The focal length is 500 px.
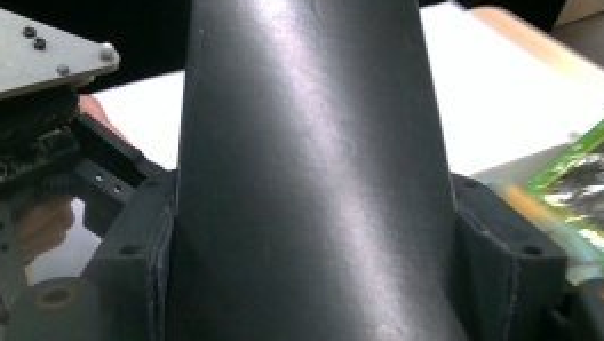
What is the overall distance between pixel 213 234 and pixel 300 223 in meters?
0.015

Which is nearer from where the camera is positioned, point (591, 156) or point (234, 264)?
point (234, 264)

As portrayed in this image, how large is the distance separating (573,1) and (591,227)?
1884mm

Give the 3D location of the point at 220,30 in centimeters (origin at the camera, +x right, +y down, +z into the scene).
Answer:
(-1.7, -2.8, 10.0)

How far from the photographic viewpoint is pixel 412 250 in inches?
3.30

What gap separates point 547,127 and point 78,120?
383mm

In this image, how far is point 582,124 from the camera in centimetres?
44.7

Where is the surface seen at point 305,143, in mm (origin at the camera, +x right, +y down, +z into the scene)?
(0, -5, 92)

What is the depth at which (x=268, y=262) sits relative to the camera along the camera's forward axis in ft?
0.266

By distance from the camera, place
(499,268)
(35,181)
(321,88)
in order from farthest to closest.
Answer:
1. (35,181)
2. (321,88)
3. (499,268)

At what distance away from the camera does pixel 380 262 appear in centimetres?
8.2

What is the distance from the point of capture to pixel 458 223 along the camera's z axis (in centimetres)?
8.7

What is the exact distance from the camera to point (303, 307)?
7.8 cm

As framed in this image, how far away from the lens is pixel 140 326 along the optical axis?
0.223 ft

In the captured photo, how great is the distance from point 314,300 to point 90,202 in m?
0.177

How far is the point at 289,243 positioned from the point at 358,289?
0.013 m

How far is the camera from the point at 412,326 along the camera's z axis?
0.255 ft

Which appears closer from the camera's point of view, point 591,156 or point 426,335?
point 426,335

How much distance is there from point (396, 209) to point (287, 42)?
0.040 metres

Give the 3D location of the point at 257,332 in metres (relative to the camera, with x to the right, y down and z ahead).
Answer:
(-0.007, 0.025, 0.075)

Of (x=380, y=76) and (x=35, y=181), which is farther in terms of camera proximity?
(x=35, y=181)

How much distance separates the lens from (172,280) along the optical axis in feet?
0.257

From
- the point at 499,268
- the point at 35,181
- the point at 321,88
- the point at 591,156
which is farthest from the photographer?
the point at 591,156
